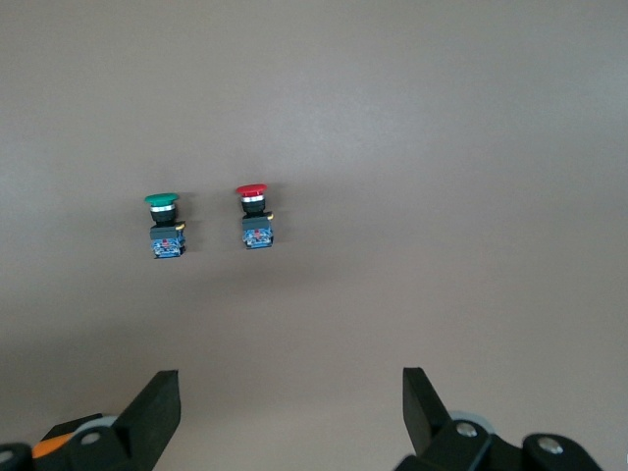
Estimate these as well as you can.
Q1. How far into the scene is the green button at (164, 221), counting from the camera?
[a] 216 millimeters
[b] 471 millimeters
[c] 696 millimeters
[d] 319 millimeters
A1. [b] 471 millimeters

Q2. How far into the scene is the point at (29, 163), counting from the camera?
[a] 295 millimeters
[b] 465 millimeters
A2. [b] 465 millimeters

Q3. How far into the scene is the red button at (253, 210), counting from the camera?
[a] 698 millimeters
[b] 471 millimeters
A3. [b] 471 millimeters

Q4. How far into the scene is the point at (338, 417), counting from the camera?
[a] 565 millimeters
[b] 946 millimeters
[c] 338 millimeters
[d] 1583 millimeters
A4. [a] 565 millimeters

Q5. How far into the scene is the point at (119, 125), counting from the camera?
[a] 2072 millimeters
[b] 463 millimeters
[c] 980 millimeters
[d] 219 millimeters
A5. [b] 463 millimeters

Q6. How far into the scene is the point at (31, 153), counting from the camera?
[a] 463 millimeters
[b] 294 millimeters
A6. [a] 463 millimeters

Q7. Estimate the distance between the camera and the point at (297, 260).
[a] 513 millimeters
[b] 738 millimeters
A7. [a] 513 millimeters

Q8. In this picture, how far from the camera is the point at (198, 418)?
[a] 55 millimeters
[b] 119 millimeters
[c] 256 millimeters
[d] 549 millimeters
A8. [d] 549 millimeters

